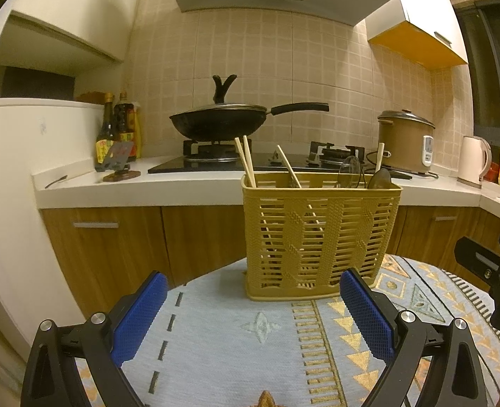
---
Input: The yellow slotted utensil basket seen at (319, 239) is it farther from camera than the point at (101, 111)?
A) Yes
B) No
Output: B) No
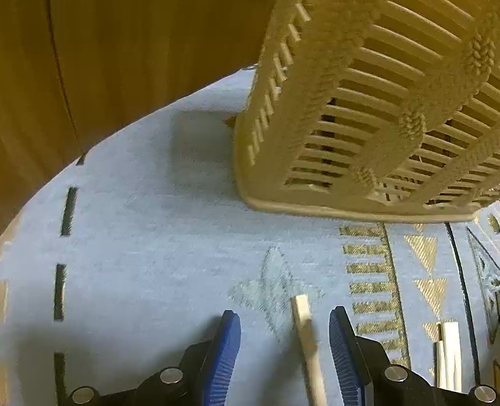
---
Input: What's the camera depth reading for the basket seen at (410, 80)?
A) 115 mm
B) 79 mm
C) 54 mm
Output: B) 79 mm
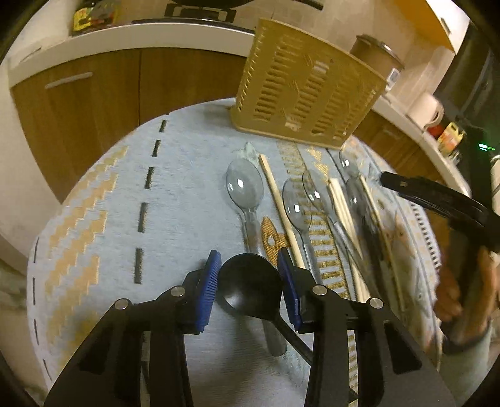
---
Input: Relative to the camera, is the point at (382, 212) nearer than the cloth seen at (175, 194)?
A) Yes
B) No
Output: B) No
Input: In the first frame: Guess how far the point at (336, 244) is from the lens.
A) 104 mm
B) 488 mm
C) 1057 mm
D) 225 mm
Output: D) 225 mm
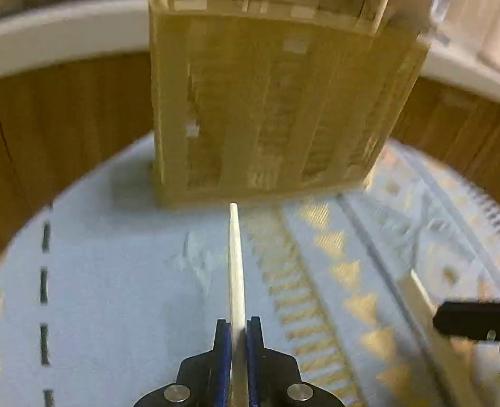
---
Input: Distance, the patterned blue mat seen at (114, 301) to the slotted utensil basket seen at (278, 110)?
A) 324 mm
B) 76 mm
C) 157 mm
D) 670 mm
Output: C) 157 mm
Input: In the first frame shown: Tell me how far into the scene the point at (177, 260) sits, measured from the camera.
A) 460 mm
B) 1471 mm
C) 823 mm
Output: A) 460 mm
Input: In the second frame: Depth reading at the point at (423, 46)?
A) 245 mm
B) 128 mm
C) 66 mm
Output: C) 66 mm
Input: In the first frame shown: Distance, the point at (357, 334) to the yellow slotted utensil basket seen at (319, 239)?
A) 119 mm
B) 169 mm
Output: A) 119 mm
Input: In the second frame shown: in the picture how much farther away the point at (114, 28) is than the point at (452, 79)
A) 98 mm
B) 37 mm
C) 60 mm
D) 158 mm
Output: D) 158 mm
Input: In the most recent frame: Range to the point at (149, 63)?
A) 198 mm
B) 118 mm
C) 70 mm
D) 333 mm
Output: D) 333 mm
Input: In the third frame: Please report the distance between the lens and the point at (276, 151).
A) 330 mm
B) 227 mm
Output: B) 227 mm
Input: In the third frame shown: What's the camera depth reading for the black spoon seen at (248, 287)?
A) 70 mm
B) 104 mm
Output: B) 104 mm
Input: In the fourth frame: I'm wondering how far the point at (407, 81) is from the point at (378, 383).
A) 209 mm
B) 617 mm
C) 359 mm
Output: A) 209 mm
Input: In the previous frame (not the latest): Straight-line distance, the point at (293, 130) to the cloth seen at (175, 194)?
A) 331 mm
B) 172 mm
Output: B) 172 mm
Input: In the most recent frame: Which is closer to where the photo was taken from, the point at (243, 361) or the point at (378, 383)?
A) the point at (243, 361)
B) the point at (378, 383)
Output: A) the point at (243, 361)
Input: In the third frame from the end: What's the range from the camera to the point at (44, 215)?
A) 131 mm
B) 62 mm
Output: A) 131 mm
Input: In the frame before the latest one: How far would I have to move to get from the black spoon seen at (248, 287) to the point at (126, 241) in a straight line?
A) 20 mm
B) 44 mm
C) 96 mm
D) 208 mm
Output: C) 96 mm
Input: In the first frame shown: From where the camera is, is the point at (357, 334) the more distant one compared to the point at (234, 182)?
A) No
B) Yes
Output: A) No
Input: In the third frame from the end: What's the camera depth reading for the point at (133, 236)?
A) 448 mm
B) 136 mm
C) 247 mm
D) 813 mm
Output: B) 136 mm
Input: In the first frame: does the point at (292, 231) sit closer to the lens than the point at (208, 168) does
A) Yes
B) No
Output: A) Yes
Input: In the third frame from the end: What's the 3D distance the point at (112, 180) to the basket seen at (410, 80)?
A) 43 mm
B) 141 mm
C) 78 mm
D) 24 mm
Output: B) 141 mm
